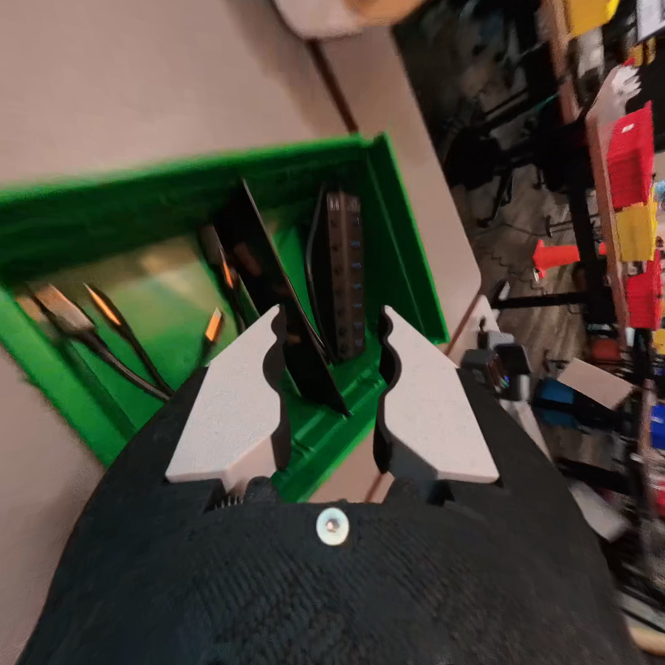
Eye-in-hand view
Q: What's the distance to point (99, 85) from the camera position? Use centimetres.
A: 20
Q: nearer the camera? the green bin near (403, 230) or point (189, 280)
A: point (189, 280)
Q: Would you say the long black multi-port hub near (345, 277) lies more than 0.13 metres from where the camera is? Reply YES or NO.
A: YES.
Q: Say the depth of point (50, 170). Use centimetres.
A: 19
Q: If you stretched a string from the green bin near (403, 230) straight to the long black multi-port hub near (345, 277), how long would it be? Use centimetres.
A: 7
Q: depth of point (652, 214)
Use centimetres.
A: 131
